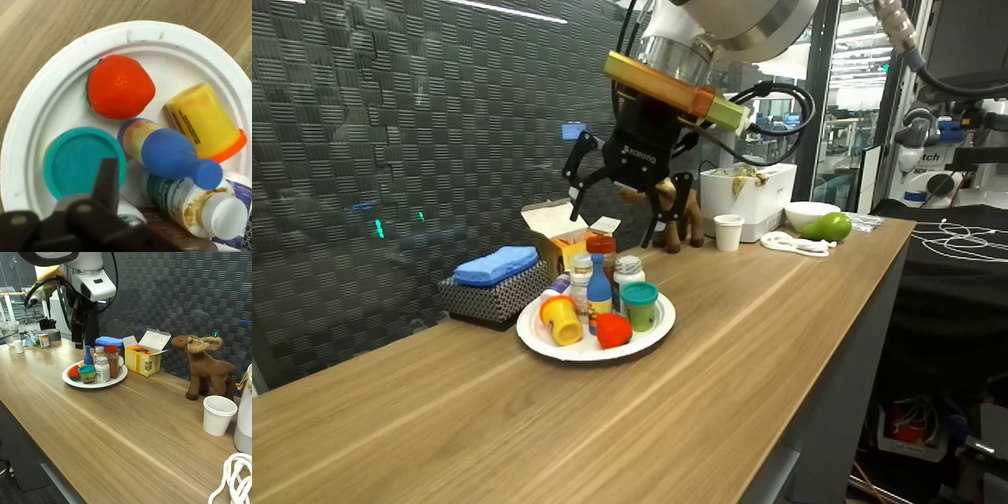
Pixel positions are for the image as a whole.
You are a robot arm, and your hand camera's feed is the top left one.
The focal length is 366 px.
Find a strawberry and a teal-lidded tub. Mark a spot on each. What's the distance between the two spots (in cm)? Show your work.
Strawberry: pixel (119, 88), depth ≈ 24.0 cm
Teal-lidded tub: pixel (83, 161), depth ≈ 22.3 cm
Gap in the image plane ≈ 5.1 cm
Depth gap = 24.0 − 22.3 = 1.7 cm
Total distance = √(gap in the image plane² + depth gap²) = √(5.1² + 1.7²) = 5.4 cm
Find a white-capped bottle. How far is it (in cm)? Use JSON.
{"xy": [194, 206], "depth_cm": 22.9}
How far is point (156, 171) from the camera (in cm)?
23.8
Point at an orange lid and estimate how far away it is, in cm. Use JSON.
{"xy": [231, 148], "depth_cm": 27.2}
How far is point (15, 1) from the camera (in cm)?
25.0
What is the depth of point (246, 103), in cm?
31.2
